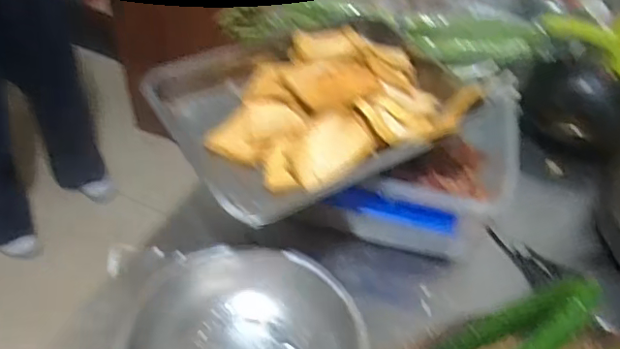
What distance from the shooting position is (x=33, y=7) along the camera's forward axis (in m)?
1.43

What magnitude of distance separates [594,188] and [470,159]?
191mm

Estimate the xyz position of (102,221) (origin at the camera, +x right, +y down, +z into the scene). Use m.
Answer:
(-0.688, 0.155, 1.803)

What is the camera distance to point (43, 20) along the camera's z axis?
1466mm

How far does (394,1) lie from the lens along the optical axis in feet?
3.65

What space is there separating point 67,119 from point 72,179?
191mm

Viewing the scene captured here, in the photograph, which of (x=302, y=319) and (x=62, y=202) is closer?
(x=302, y=319)

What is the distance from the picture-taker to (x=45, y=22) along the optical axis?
1.48m

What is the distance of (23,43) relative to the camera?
4.804 ft

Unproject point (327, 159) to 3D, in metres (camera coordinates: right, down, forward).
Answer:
(0.021, -0.018, 0.639)

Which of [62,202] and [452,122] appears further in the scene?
[62,202]

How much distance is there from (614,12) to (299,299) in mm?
926

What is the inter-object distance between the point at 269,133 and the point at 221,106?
0.11 metres

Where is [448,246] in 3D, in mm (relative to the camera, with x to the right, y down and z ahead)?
(179, 94, 708)

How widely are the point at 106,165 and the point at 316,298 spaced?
140.6cm

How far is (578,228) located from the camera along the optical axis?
2.724ft

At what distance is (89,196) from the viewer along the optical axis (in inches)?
69.27

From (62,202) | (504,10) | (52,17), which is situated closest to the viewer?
(504,10)

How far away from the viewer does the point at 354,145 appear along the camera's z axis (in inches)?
25.28

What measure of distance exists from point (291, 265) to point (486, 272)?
30.0 centimetres

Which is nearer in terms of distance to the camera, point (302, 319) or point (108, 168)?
point (302, 319)

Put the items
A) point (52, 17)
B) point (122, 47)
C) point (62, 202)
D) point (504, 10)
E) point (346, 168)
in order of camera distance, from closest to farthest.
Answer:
point (346, 168) → point (504, 10) → point (52, 17) → point (62, 202) → point (122, 47)

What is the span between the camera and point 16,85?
4.983ft
